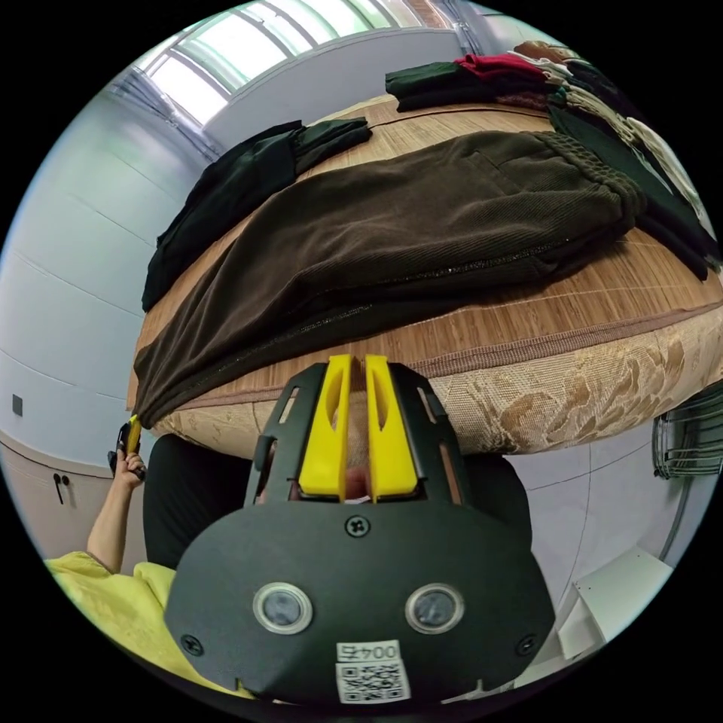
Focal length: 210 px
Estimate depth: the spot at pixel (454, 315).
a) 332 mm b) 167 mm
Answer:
b)
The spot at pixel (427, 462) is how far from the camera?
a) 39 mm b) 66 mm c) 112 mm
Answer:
b)
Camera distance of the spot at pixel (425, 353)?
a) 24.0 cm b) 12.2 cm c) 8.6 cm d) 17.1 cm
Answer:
d)
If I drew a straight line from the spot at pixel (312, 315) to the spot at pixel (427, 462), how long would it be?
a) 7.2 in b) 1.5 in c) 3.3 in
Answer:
a)
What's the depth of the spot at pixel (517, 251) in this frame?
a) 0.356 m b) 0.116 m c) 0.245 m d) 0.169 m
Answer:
b)
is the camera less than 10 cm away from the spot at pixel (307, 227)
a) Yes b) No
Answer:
b)
